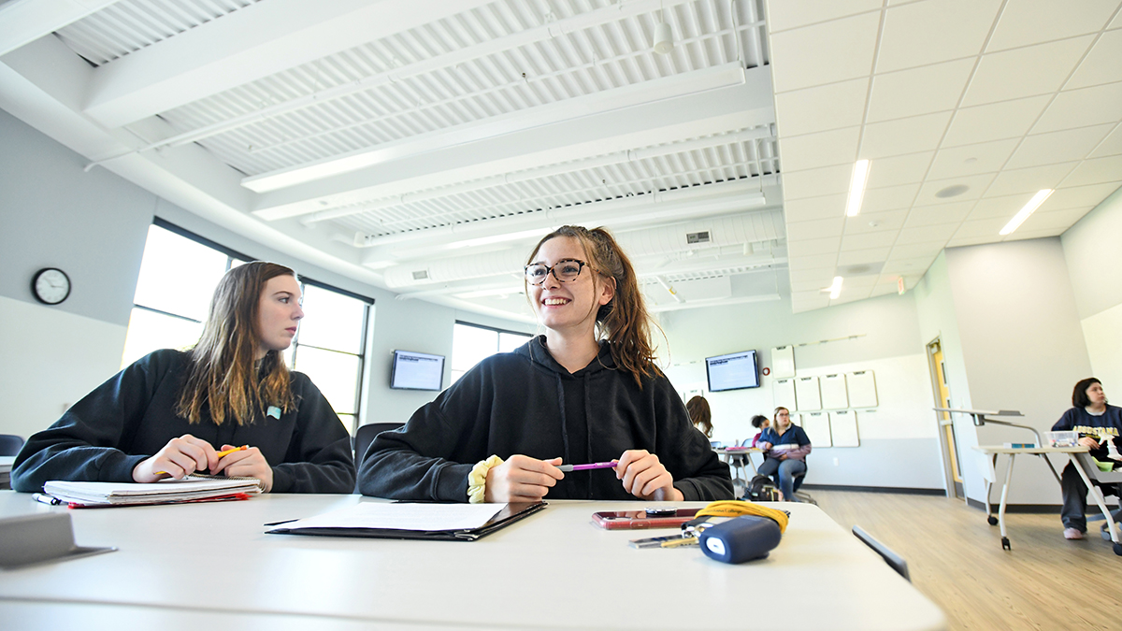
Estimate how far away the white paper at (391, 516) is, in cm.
74.2
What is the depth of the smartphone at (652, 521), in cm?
73.7
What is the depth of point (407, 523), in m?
0.65
